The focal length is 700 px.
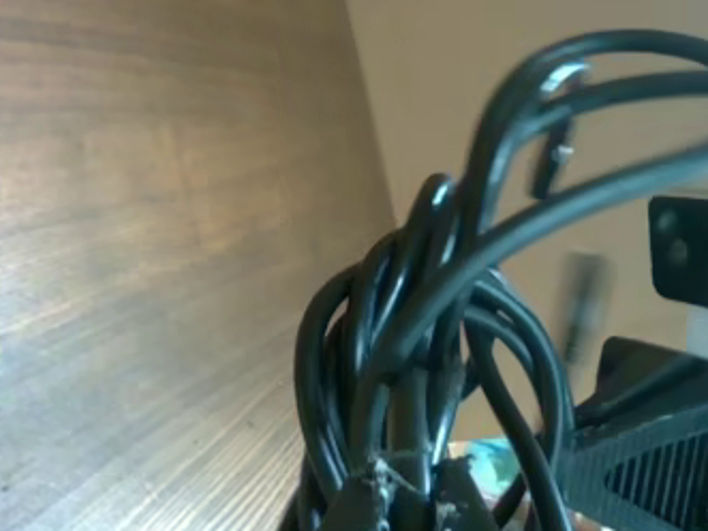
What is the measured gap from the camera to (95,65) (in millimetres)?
436

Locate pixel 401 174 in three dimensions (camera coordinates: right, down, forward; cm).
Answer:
(6.5, -12.3, 93.2)

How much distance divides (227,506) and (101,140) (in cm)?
25.8

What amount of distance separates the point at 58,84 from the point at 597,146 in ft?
2.10

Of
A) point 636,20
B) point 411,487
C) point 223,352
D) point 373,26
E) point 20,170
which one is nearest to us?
point 411,487

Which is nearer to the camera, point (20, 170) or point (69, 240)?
point (20, 170)

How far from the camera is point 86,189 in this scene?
41.4 cm

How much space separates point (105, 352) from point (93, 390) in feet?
0.08

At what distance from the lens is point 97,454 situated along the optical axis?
1.282ft

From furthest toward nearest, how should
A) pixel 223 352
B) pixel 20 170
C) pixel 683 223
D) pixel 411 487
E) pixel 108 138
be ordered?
1. pixel 223 352
2. pixel 108 138
3. pixel 20 170
4. pixel 683 223
5. pixel 411 487

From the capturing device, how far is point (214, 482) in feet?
1.59

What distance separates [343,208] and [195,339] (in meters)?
0.32

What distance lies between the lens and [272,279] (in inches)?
23.76

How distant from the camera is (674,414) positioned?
0.20 m

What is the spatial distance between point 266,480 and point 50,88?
0.32 metres

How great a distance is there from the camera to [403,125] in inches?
36.05

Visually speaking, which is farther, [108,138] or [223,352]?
[223,352]

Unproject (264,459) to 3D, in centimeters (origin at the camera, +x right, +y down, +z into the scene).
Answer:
(-6.8, 14.8, 54.5)

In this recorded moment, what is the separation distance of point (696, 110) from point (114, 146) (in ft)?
2.21

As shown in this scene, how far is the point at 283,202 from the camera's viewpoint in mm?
643

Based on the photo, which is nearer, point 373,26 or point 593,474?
point 593,474

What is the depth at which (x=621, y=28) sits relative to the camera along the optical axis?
825mm

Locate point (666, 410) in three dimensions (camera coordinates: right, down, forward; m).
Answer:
(0.093, 0.043, 0.200)
